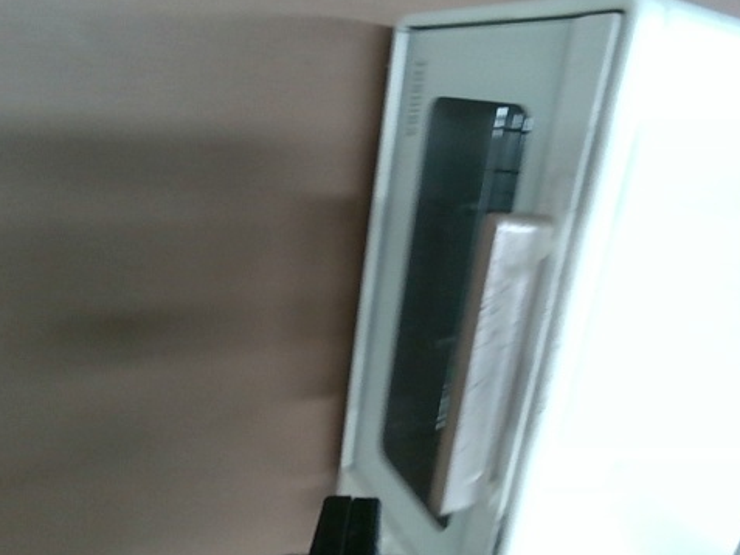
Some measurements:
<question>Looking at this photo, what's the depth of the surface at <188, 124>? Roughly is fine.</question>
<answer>34 cm</answer>
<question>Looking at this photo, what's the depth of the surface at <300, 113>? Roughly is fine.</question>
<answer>37 cm</answer>
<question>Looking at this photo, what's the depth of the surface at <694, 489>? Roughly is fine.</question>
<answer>31 cm</answer>
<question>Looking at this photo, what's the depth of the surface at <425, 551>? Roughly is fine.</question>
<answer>33 cm</answer>
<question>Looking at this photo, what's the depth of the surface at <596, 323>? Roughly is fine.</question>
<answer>24 cm</answer>
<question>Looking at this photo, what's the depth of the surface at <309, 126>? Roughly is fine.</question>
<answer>37 cm</answer>
